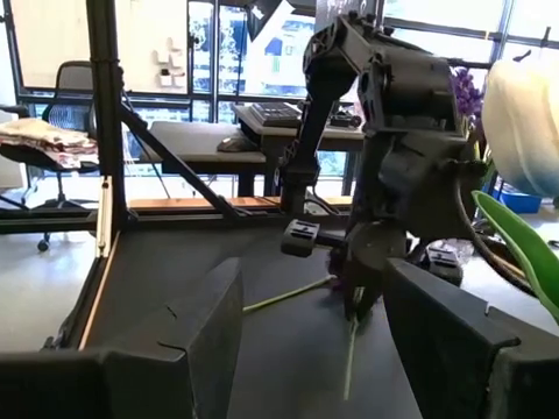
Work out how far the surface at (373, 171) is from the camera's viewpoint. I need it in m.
Roughly 0.35m
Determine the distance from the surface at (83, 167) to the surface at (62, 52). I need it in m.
Roughly 1.08m
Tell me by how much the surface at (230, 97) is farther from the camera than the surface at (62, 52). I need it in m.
Roughly 0.53m
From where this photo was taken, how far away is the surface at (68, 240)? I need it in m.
Roughly 2.52m
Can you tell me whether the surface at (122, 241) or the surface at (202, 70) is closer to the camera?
The surface at (122, 241)
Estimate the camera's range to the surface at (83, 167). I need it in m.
Roughly 2.37m
